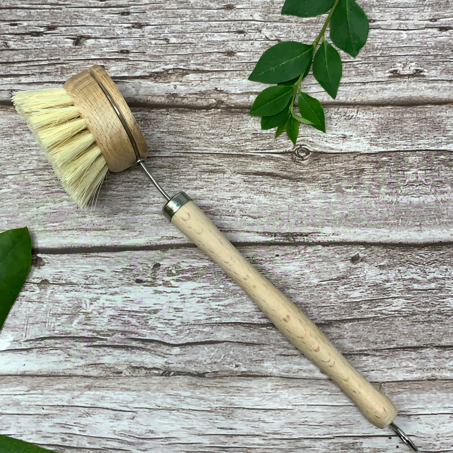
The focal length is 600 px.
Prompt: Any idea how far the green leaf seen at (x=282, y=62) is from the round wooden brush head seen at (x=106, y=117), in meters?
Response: 0.09 meters

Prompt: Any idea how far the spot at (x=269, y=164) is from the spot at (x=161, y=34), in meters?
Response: 0.09 meters

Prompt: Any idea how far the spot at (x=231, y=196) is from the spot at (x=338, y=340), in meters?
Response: 0.09 meters

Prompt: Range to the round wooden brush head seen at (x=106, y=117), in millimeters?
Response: 277 millimeters

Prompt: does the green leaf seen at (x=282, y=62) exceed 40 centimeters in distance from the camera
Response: no

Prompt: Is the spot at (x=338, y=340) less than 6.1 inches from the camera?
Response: no

